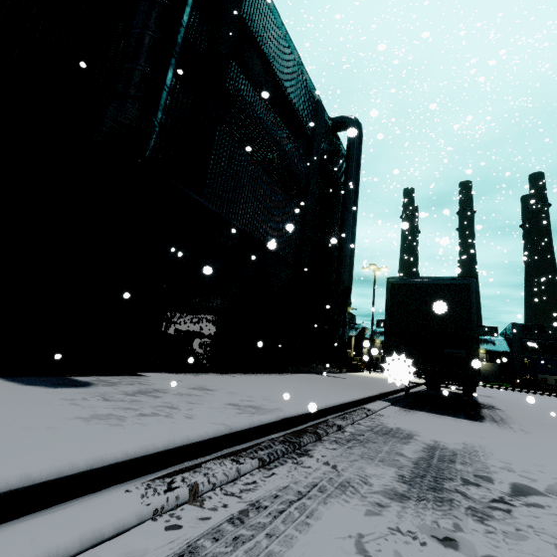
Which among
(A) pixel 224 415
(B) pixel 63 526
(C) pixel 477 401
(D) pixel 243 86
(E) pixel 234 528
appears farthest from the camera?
(C) pixel 477 401

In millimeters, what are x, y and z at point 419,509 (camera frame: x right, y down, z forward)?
(1192, 1942, 2726)

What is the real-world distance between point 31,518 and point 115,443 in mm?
680

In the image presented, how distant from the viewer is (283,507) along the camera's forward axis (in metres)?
2.49

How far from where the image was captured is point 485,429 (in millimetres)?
7472

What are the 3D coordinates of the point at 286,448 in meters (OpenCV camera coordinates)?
(0.11, 1.97, 3.79)

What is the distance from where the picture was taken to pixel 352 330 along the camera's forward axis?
6048 centimetres

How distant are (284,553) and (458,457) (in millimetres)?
3820

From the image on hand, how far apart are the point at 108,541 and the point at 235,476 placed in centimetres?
120

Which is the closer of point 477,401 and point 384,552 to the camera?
point 384,552

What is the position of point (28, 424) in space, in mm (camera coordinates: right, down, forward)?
(-2155, 1250, 2857)

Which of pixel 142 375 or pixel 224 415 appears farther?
pixel 142 375

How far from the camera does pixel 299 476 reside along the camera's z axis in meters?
3.14

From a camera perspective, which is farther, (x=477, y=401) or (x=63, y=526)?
(x=477, y=401)

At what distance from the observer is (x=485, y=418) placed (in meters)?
9.57

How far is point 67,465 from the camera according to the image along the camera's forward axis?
2063mm

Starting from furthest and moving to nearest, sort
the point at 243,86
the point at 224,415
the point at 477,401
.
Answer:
the point at 477,401 → the point at 243,86 → the point at 224,415

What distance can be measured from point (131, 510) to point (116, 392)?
317 centimetres

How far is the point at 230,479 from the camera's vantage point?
2.83 m

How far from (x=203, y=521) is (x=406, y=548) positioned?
1.34m

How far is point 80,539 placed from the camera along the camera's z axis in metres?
1.74

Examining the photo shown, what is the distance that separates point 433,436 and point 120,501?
559cm

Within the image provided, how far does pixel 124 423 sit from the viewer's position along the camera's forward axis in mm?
3245
